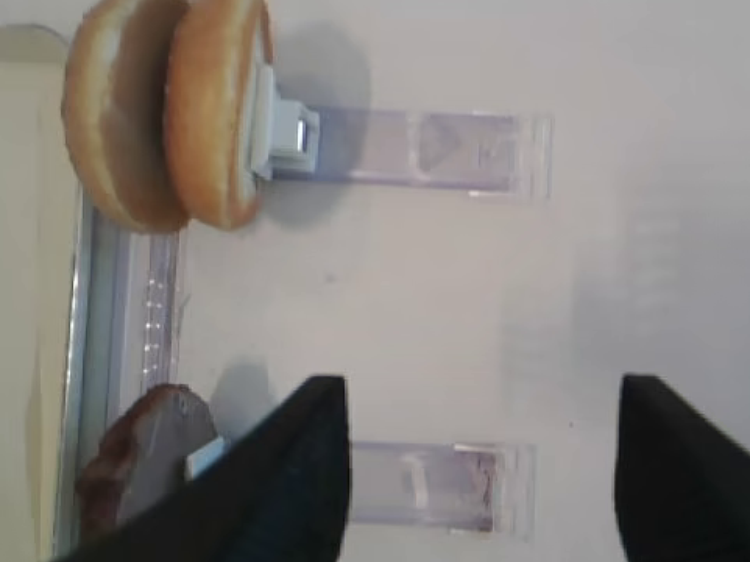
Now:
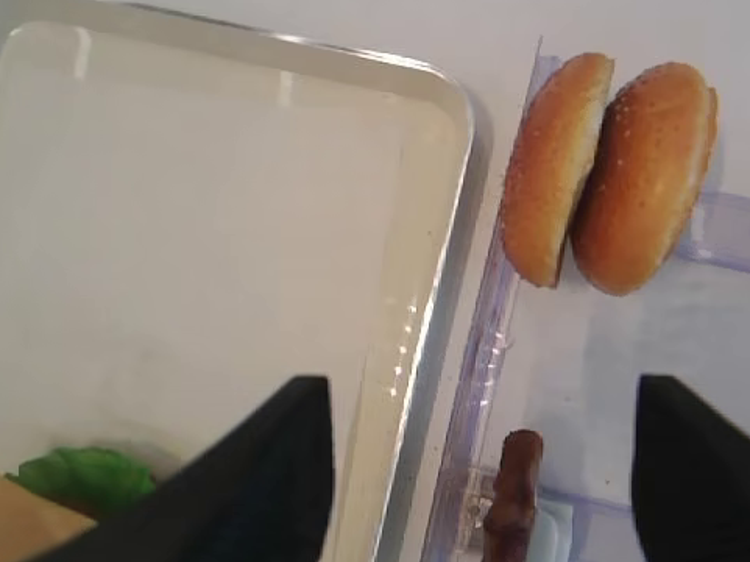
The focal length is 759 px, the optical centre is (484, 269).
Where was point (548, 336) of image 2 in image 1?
[222, 284]
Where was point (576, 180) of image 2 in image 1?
[97, 114]
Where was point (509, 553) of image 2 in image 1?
[100, 506]
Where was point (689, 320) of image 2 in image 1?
[360, 243]
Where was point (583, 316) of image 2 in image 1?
[255, 257]
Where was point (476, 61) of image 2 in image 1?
hidden
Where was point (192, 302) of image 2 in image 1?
out of view
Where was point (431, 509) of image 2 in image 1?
hidden
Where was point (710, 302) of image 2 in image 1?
[377, 221]
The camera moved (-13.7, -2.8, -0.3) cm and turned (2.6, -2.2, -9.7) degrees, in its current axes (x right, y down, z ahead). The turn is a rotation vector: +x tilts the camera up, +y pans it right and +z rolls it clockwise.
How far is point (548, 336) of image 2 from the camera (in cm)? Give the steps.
Same point in image 1: (222, 284)
Lens distortion: small
With the camera's turn undone = (222, 284) rotated by (-2.6, 2.2, 9.7) degrees = (252, 277)
Parallax in x = 252 - 548 = -296 px
Pixels from centre = 252 - 484 = -232 px
Depth = (focal length * move right - pixels from centre * move ahead) / parallax = (759 * (-13.7) - (-232) * (-0.3)) / (-296) = (-10398.3 - 69.6) / (-296) = -10467.9 / (-296) = 35.4 cm
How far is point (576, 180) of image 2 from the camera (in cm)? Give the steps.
Same point in image 1: (97, 114)
Lens distortion: small
With the camera's turn undone = (97, 114) rotated by (-2.6, 2.2, 9.7) degrees = (164, 93)
Parallax in x = 164 - 576 = -412 px
Pixels from centre = 164 - 484 = -320 px
Depth = (focal length * move right - pixels from centre * move ahead) / parallax = (759 * (-13.7) - (-320) * (-0.3)) / (-412) = (-10398.3 - 96) / (-412) = -10494.3 / (-412) = 25.5 cm
